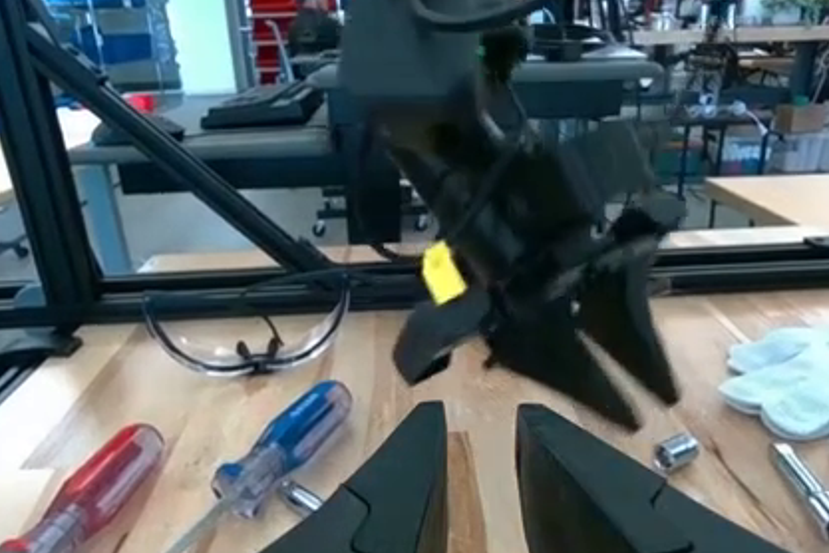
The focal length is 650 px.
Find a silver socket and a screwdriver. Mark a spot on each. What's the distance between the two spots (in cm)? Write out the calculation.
Silver socket: at (828, 510), depth ≈ 30.5 cm
Screwdriver: at (94, 492), depth ≈ 31.6 cm
Difference in the image plane ≈ 35.6 cm
Depth difference = 31.6 - 30.5 = 1.1 cm
Total distance = sqrt(difference in the image plane^2 + depth difference^2) = sqrt(35.6^2 + 1.1^2) = 35.6 cm
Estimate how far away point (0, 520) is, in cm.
33.5
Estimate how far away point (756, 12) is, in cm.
235.2
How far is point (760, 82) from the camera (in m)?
2.720
